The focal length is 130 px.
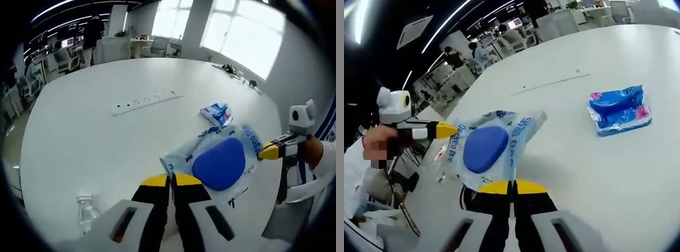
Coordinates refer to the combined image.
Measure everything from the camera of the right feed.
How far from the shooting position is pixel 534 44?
93.74 inches

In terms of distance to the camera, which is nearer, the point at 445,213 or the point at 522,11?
the point at 445,213

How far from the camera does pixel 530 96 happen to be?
0.39 metres

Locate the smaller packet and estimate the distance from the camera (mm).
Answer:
(619, 110), 184 mm

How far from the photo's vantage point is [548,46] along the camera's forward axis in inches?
25.91

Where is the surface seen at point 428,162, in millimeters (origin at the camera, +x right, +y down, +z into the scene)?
(-374, 169, 477)

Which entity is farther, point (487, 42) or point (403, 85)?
point (403, 85)

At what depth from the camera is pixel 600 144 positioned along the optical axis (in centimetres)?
18.4

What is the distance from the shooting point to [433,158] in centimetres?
48.0

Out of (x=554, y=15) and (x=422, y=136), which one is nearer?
(x=422, y=136)

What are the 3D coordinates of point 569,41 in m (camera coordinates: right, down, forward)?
(0.329, -0.470, 0.558)

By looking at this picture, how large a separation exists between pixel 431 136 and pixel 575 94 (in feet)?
1.12

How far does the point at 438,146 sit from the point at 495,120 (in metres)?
0.45

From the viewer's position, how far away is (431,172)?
41.3 cm

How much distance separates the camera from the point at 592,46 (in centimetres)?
40.7

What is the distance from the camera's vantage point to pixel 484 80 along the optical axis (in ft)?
2.69

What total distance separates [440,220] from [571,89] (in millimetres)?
503

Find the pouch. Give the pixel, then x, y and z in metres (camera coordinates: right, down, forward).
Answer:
[487, 147], at (-0.034, 0.030, 0.179)
